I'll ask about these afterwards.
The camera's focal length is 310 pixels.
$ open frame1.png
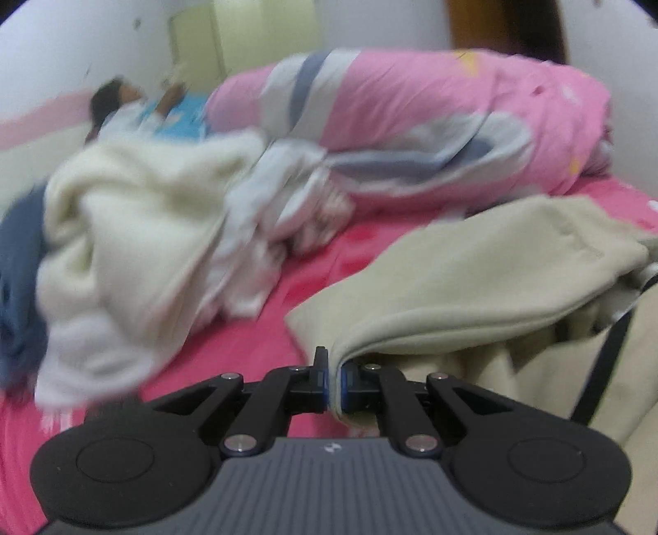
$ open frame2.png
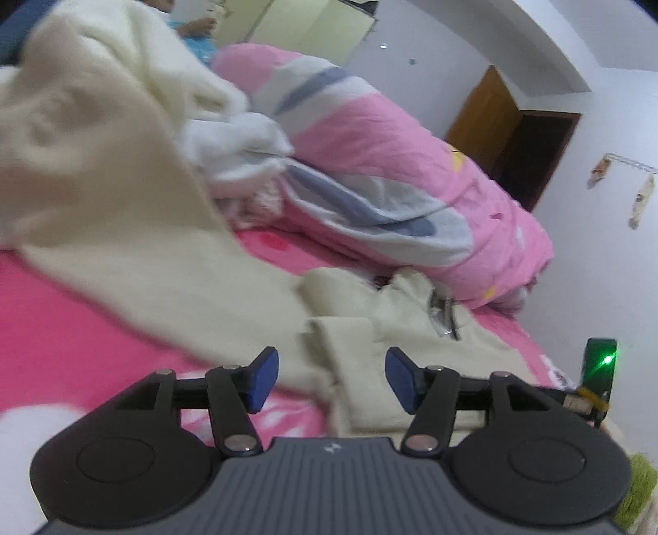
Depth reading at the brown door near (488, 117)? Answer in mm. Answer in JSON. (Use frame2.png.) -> {"value_mm": 2053}
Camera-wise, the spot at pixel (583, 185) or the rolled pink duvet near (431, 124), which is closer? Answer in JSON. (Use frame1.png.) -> {"value": "rolled pink duvet near (431, 124)"}
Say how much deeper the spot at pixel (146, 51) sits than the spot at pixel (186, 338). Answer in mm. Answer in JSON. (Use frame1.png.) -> {"value_mm": 1004}
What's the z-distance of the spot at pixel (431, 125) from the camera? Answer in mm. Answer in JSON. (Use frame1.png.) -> {"value_mm": 391}
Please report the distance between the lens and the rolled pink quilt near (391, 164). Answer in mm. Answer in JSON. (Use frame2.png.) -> {"value_mm": 435}
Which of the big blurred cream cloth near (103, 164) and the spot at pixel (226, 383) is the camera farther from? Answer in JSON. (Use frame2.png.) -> {"value": "big blurred cream cloth near (103, 164)"}
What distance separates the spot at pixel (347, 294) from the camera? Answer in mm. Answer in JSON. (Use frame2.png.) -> {"value_mm": 323}
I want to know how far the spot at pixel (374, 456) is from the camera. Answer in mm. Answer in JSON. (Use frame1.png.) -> {"value_mm": 57}
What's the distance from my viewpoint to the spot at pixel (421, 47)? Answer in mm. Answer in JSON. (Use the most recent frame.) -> {"value_mm": 1956}
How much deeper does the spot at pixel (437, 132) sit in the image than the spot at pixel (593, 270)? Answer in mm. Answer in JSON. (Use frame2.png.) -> {"value_mm": 1015}
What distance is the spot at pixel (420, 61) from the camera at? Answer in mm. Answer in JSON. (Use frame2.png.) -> {"value_mm": 2015}
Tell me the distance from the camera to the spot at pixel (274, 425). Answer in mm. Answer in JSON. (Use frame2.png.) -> {"value_mm": 171}
